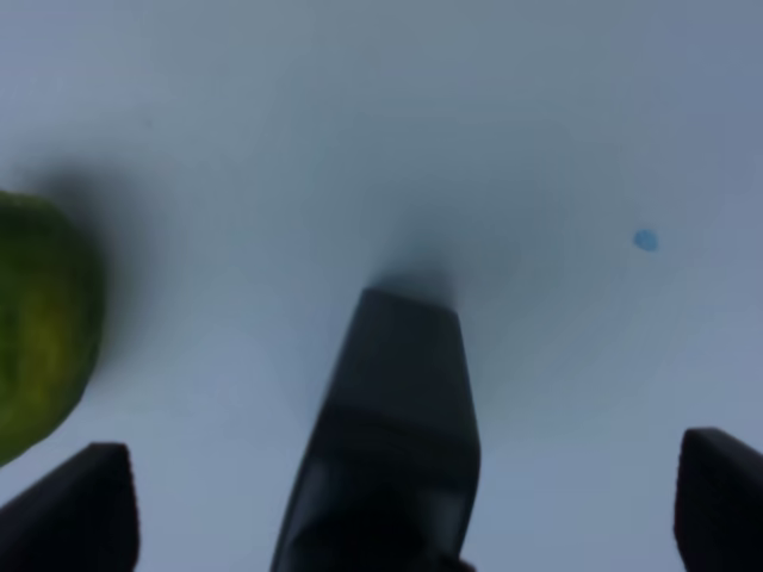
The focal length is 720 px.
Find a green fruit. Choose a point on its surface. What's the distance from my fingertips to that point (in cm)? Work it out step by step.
Where the fingertips would meet: pixel (407, 475), depth ≈ 12.0 cm
Green fruit: pixel (51, 271), depth ≈ 20.3 cm
Forward = object depth − fingertip depth = 20.3 − 12.0 = 8.3 cm
Right of the fingertips ≈ -9.6 cm
Down from the fingertips ≈ -3.6 cm
Distance = √(forward² + right² + down²) = √(8.3² + (-9.6)² + (-3.6)²) = 13.2 cm
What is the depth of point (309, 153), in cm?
22.6
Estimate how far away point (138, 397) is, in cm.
24.7
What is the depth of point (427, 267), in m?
0.234
